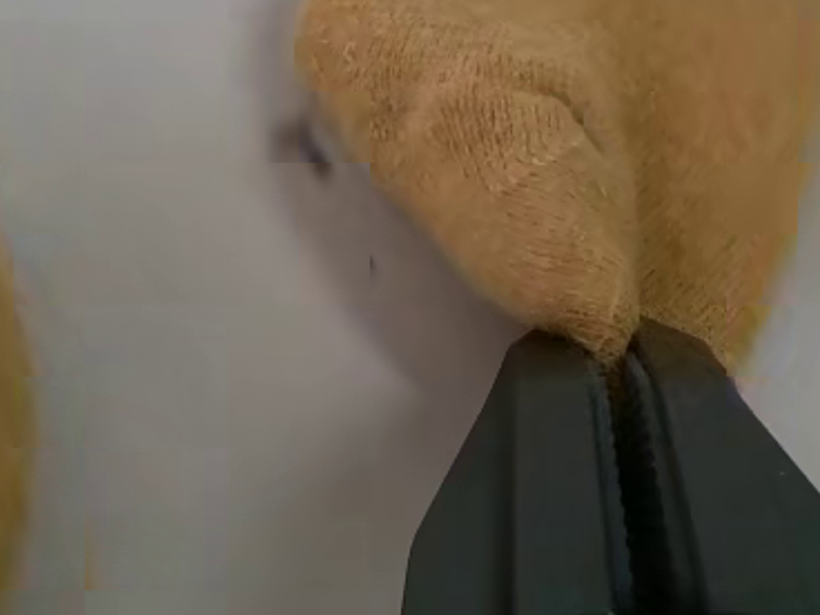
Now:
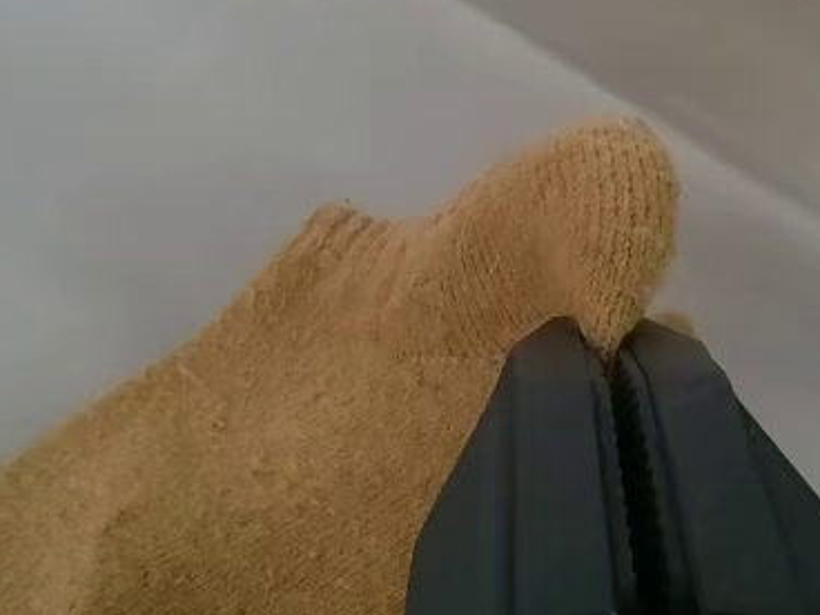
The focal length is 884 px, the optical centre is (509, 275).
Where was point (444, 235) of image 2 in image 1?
moved
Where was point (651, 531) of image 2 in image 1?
on the gripper
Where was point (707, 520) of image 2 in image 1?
on the gripper
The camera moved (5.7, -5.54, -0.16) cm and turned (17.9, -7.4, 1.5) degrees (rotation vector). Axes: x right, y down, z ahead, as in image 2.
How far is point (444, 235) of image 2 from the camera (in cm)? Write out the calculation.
Match in image 1: it moved, so can't triangulate
Estimated depth ≈ 11.4 cm
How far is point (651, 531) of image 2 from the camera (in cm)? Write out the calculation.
Match in image 1: it moves with the camera, so can't triangulate
Estimated depth ≈ 6.7 cm
